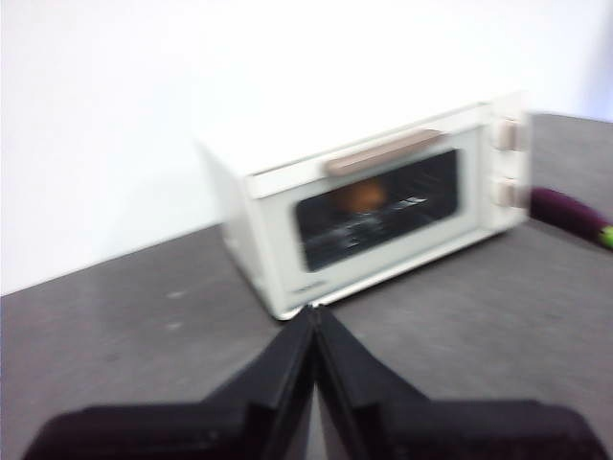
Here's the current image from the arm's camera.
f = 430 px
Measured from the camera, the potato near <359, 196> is 46.1 cm away.
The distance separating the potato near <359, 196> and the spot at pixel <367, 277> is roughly 10.4 cm.
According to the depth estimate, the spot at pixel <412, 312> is 49.6 cm from the camera.
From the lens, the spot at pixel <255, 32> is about 71.7 cm away.
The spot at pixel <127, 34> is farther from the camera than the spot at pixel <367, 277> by 12.8 cm.
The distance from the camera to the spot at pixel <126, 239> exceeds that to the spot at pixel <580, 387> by 36.9 cm.
